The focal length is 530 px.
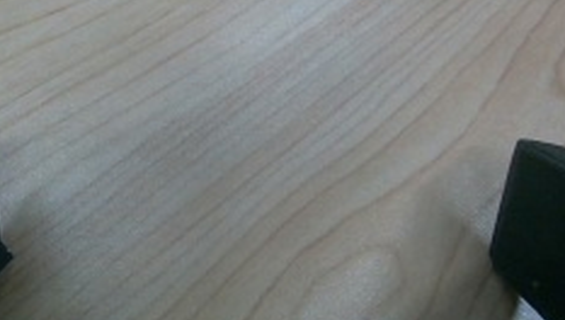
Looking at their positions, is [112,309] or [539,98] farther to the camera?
[539,98]

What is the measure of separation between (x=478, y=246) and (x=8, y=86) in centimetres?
9.9

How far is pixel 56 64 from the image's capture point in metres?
0.107

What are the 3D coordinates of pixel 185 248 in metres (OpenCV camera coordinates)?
(-0.018, 0.016, 0.096)

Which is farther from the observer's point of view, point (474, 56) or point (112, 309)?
point (474, 56)

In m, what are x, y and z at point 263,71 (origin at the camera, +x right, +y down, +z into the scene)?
(-0.005, -0.019, 0.114)

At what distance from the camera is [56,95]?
10.4 centimetres

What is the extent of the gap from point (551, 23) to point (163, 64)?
89 mm

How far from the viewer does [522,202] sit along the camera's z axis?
8.8 cm

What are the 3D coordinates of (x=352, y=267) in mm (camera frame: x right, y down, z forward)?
(12, 20, 100)

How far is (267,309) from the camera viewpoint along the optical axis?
94mm

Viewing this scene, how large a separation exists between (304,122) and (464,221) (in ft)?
0.117

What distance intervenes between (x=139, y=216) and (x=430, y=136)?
0.061 meters

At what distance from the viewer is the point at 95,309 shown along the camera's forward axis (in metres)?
0.090

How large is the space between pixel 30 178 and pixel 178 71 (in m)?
0.038

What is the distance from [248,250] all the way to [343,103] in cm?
3.8

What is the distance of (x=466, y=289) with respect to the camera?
0.334 feet

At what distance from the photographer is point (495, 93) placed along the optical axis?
12.0 cm

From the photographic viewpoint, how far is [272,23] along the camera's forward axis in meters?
0.119

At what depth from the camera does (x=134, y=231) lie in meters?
0.096
